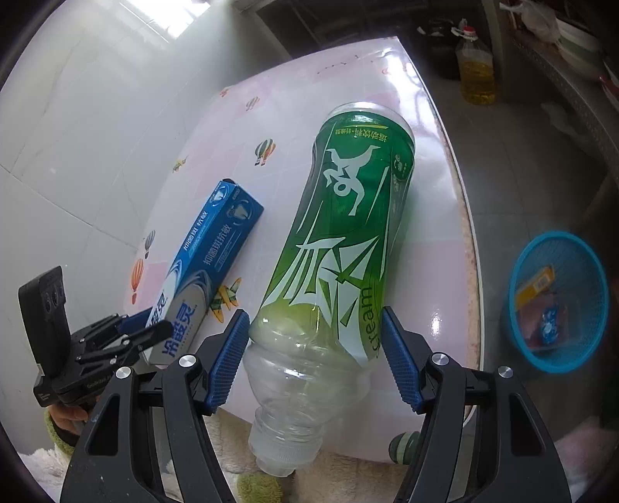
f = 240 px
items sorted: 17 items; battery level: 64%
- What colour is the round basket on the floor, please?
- Bright blue
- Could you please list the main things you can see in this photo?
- There is a plastic bottle, a slim box, a table with balloon pictures, a basket with some items in it, a container of yellow liquid, and some gripper parts.
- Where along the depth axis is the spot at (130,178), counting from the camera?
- Approximately 44 centimeters.
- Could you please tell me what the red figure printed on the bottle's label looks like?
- The figure on the label is actually white rather than red, and it looks like a person in an acrobatic pose.
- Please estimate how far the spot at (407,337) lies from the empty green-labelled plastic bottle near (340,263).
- Approximately 4 centimeters.
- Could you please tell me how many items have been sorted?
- 17 items
